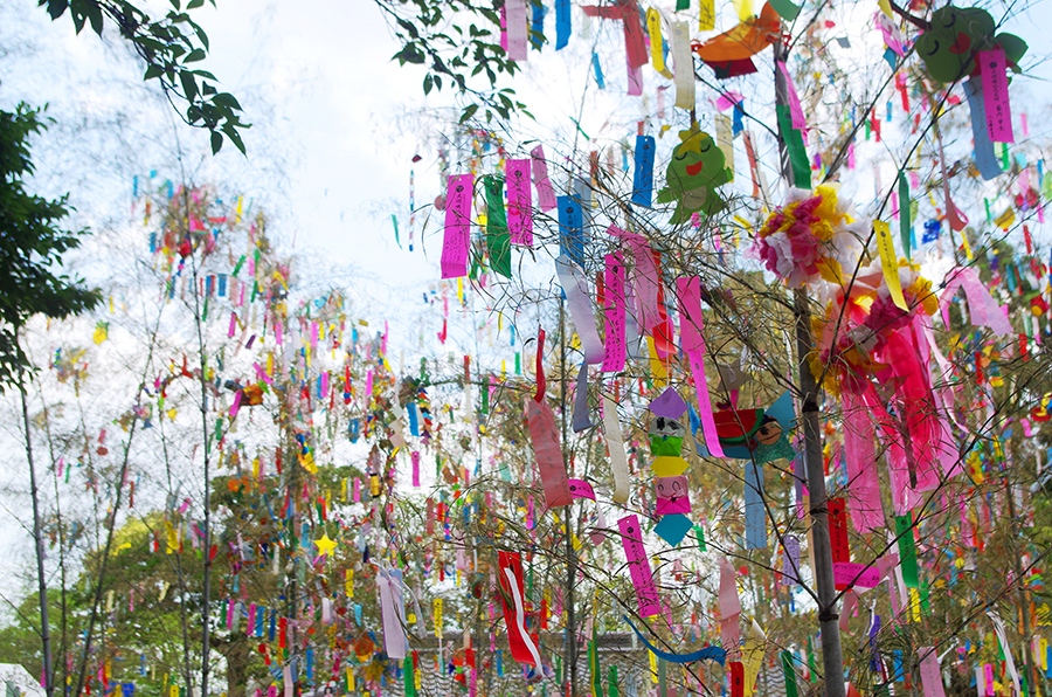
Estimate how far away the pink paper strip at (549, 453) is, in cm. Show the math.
Edge pixels: (532, 398), (555, 507)
Actual span ≈ 23.1 cm
Span in the image = √((555 − 532)² + (507 − 398)²) = 111 px
Focal length ≈ 930 px
Depth = focal length × actual span / span in the image = 930 × 23.1 / 111 = 193.5 cm
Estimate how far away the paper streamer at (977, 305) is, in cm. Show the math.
Edge pixels: (954, 268), (1000, 335)
Actual span ≈ 15.7 cm
Span in the image = √((1000 − 954)² + (335 − 268)²) = 81 px
Depth = focal length × actual span / span in the image = 930 × 15.7 / 81 = 180.3 cm
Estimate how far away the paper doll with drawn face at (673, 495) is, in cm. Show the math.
Edge pixels: (672, 476), (672, 514)
Actual span ≈ 7.5 cm
Span in the image = 514 − 476 = 38 px
Depth = focal length × actual span / span in the image = 930 × 7.5 / 38 = 183.6 cm
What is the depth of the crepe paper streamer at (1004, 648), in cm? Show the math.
Edge pixels: (991, 610), (1021, 696)
Actual span ≈ 22.7 cm
Span in the image = √((1021 − 991)² + (696 − 610)²) = 91 px
Depth = focal length × actual span / span in the image = 930 × 22.7 / 91 = 232.0 cm
